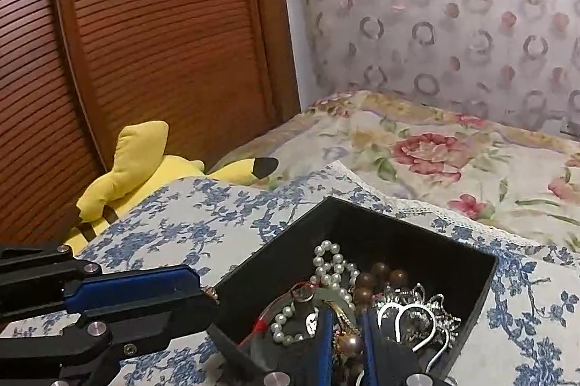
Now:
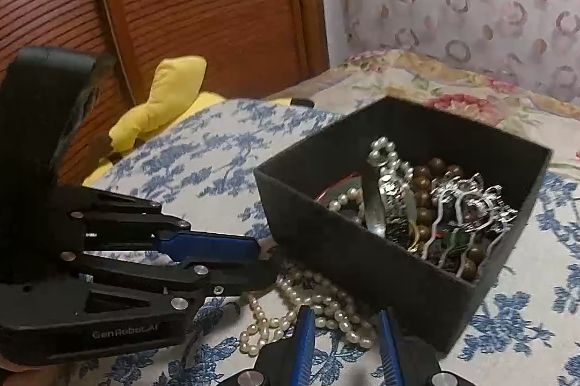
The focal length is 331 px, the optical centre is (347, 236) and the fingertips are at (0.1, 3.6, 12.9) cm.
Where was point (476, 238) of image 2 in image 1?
[418, 352]
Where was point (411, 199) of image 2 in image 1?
[351, 314]
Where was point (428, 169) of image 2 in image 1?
[372, 276]
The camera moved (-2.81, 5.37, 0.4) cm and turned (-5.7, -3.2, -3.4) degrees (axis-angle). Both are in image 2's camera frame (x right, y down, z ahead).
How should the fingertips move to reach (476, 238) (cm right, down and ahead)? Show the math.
Match in image 1: (418, 352)
Lens distortion: too large to triangulate
Depth ≈ 18.1 cm
Right of the camera ≈ 7.5 cm
Down from the camera ≈ 0.1 cm
From the fingertips = (right, down, depth) - fingertips = (7.5, 0.1, 18.1) - (0.1, 3.6, 12.9) = (7.4, -3.5, 5.2) cm
Between the fingers? no
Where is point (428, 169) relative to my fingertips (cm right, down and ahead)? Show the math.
Match in image 1: (372, 276)
Lens distortion: small
Without the rotation = (372, 276) rotated by (5.7, 3.2, 3.4) degrees = (389, 245)
Disparity in y = 245 - 169 = 76 px
Pixels from centre = 245 - 236 = 9 px
Depth = (focal length × move down - pixels from centre × move ahead) / disparity = (331 × 5.37 - 9 × 0.4) / 76 = (1777.47 - 3.6) / 76 = 1773.87 / 76 = 23.3 cm
Right of the camera ≈ 6.0 cm
Down from the camera ≈ -5.0 cm
From the fingertips = (right, down, depth) - fingertips = (6.0, -5.0, 23.3) - (0.1, 3.6, 12.9) = (5.9, -8.6, 10.4) cm
Between the fingers? no
